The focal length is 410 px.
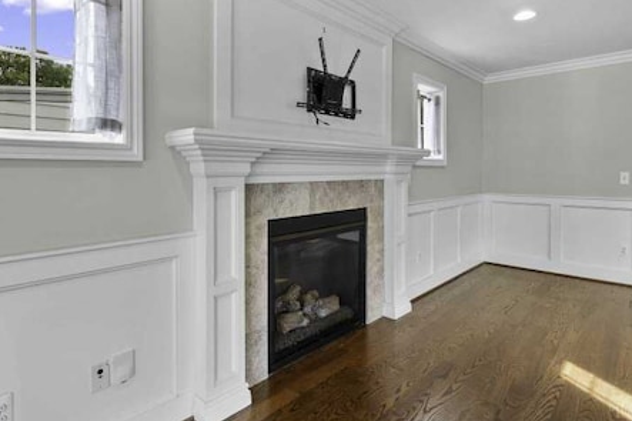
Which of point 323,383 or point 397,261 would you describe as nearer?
point 323,383

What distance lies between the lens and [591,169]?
4.30 metres

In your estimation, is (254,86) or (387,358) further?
(387,358)

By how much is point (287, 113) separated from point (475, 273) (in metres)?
3.25

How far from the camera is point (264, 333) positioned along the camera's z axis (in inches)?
94.7

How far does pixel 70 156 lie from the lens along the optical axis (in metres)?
1.57

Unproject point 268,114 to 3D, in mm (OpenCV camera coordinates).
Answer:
(-271, -555, 2314)

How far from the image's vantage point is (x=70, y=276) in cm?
164

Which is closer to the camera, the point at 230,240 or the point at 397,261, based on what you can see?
the point at 230,240

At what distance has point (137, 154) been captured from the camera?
1758mm

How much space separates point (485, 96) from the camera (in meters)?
4.94

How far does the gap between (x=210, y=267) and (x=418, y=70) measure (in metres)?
2.75

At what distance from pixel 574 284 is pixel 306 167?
334 centimetres

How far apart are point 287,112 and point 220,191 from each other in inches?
27.8

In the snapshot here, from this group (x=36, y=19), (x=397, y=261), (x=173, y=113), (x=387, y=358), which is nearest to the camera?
(x=36, y=19)

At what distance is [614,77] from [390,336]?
353 centimetres

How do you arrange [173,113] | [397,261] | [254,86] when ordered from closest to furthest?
[173,113] → [254,86] → [397,261]

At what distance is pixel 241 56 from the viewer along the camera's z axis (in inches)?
84.7

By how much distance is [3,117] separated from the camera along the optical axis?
4.98 feet

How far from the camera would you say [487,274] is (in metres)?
4.59

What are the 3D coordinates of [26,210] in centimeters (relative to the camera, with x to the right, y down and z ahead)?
(-106, 0, 150)

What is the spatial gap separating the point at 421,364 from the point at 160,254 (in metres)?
1.71

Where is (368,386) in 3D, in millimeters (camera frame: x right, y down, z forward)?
(295, 970, 2364)
